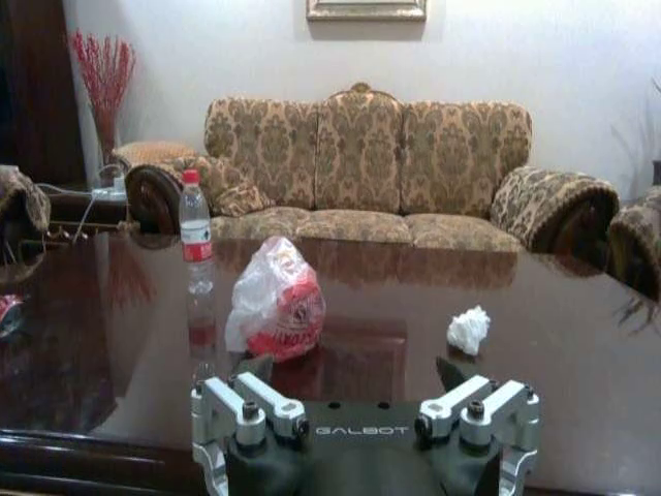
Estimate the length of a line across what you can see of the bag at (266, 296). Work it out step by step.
Actual size ≈ 13.9 cm
Endpoints: (233, 289), (324, 309)
Size in the image = √((324 - 233)² + (309 - 289)²) = 93 px
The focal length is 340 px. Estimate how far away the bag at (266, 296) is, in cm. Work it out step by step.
Depth = focal length · actual size / size in the image = 340 · 13.9 / 93 = 50.8 cm
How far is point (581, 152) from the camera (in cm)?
226.8
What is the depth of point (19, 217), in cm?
130.3
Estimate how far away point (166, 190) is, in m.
1.672
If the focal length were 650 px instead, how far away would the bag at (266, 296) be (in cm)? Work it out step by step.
Depth = focal length · actual size / size in the image = 650 · 13.9 / 93 = 97.2 cm
